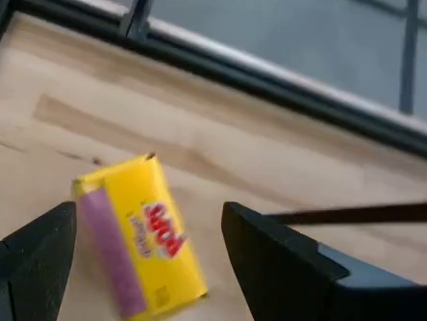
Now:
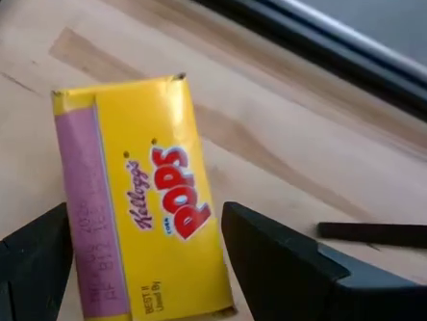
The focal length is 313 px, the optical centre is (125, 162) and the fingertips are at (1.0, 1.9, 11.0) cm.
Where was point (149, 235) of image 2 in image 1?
[151, 260]
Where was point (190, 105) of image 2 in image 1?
[163, 175]
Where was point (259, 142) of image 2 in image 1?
[211, 162]
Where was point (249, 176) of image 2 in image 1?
[208, 190]
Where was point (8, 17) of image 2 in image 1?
out of view
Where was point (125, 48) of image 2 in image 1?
[94, 103]
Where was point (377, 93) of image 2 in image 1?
[292, 110]
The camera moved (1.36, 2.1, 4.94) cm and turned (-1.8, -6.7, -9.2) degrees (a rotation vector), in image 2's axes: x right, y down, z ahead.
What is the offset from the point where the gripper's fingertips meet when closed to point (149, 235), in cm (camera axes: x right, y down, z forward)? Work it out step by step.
Same point in image 1: (151, 260)
Lens distortion: small
Without the rotation = (151, 260) rotated by (1.8, 6.7, 9.2) degrees = (172, 256)
Shift in x = 172 − 149 = 23 px
Pixels from centre = 172 − 125 = 47 px
Depth = (focal length × move right − pixels from centre × move ahead) ÷ shift = (313 × 1.36 − 47 × 4.94) ÷ 23 = (425.68 − 232.18) ÷ 23 = 193.5 ÷ 23 = 8.4 cm
Right of the camera = (x − centre x) × depth ÷ focal length = (149 − 125) × 8.4 ÷ 313 = 0.6 cm
Down from the camera = (y − centre y) × depth ÷ focal length = (235 − 162) × 8.4 ÷ 313 = 2.0 cm
From the fingertips = (right, down, depth) − fingertips = (0.6, 2.0, 8.4) − (1.0, 1.9, 11.0) = (-0.4, 0.1, -2.6) cm
If I closed now, would that point be between the fingertips? yes
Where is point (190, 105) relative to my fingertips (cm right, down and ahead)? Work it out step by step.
Same point in image 1: (163, 175)
Lens distortion: small
Without the rotation = (163, 175) rotated by (1.8, 6.7, 9.2) degrees = (199, 174)
Shift in y = 174 − 105 = 69 px
Pixels from centre = 174 − 162 = 12 px
Depth = (focal length × move down − pixels from centre × move ahead) ÷ shift = (313 × 2.1 − 12 × 4.94) ÷ 69 = (657.3 − 59.28) ÷ 69 = 598.02 ÷ 69 = 8.7 cm
Right of the camera = (x − centre x) × depth ÷ focal length = (190 − 125) × 8.7 ÷ 313 = 1.8 cm
Down from the camera = (y − centre y) × depth ÷ focal length = (105 − 162) × 8.7 ÷ 313 = -1.6 cm
From the fingertips = (right, down, depth) − fingertips = (1.8, -1.6, 8.7) − (1.0, 1.9, 11.0) = (0.8, -3.5, -2.3) cm
If I closed now, would that point be between the fingertips? no
